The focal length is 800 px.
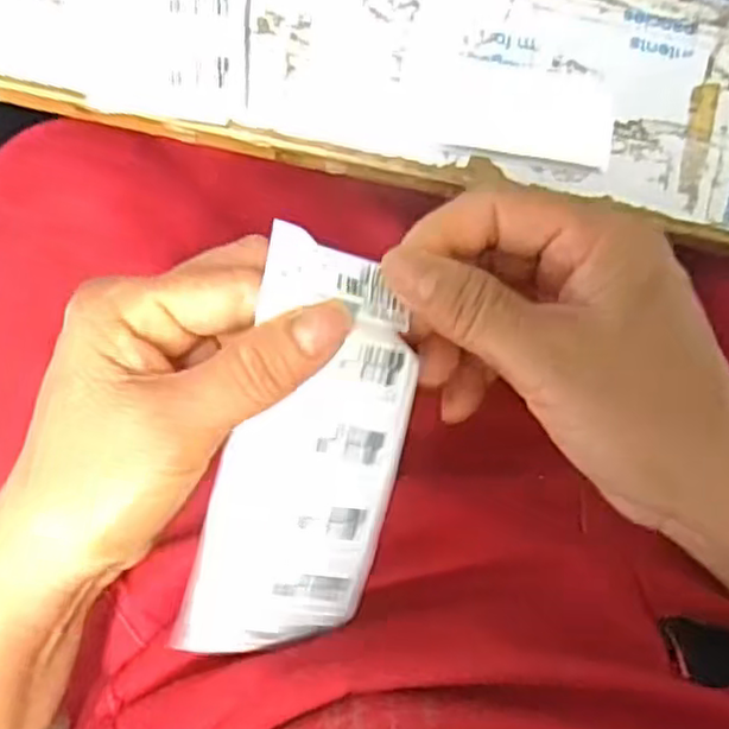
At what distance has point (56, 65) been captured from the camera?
0.995ft

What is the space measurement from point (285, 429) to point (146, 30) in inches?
6.29

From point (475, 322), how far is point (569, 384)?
33 mm

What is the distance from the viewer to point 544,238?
0.247m

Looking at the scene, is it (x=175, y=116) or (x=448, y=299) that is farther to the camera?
(x=175, y=116)

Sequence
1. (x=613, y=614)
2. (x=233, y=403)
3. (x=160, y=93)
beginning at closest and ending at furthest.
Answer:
(x=233, y=403) < (x=613, y=614) < (x=160, y=93)

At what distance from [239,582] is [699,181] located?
23.3 centimetres

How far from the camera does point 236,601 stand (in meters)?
0.259

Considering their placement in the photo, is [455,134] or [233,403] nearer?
[233,403]

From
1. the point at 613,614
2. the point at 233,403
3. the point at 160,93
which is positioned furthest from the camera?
the point at 160,93

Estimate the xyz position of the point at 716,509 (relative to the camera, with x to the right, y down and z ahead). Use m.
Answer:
(0.098, 0.041, 0.221)

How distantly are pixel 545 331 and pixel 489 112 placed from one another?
0.404 ft

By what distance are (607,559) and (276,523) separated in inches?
4.77

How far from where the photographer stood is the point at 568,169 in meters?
0.318

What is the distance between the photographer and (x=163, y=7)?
29.7 cm

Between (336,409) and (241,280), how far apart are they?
48 millimetres

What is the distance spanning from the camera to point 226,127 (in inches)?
12.19

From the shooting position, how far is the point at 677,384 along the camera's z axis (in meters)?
0.220

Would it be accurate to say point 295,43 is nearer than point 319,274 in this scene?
No

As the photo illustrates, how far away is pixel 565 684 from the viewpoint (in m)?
0.242

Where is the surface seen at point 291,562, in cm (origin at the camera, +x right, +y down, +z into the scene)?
(-2.4, 6.4, 25.5)

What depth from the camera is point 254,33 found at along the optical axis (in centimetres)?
31.2

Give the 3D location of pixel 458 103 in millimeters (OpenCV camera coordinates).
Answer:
(36, -100, 314)
